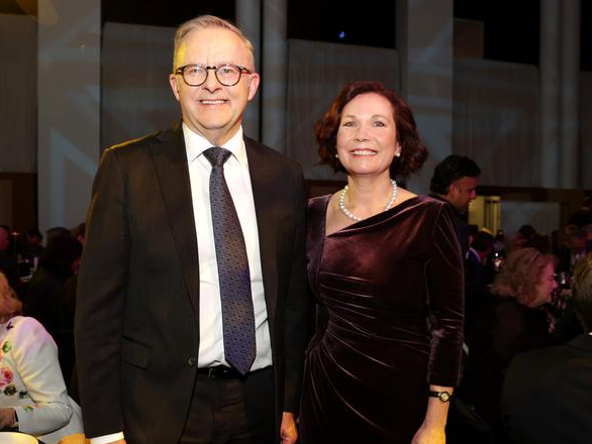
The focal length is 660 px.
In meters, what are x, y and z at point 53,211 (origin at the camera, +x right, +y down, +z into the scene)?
(-3.35, -0.15, 9.08)

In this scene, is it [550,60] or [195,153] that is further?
[550,60]

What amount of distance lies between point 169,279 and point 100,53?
881cm

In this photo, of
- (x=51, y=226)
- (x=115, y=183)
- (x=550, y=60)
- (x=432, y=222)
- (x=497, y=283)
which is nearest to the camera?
(x=115, y=183)

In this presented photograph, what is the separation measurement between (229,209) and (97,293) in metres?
0.33

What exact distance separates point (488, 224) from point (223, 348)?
9.95 m

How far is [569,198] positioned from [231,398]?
36.8 ft

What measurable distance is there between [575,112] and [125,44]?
768cm

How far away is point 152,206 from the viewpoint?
54.9 inches

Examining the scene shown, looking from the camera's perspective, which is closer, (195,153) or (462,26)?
(195,153)

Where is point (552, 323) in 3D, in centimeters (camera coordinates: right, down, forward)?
(131, 52, 334)

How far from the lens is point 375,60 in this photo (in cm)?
1099

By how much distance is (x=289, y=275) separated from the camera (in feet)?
5.33

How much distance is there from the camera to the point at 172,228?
140 cm

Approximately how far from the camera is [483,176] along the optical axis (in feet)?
39.3

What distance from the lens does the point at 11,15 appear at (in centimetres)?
944

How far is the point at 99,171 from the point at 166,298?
303mm

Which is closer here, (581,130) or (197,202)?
(197,202)

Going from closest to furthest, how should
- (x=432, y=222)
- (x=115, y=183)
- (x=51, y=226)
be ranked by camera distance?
(x=115, y=183) < (x=432, y=222) < (x=51, y=226)

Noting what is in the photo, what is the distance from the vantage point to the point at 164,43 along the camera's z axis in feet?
32.6

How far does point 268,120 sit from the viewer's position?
9.76 m

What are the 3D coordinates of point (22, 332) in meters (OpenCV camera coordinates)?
(-0.92, 0.37, 2.23)

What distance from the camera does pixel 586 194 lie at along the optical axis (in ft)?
40.3
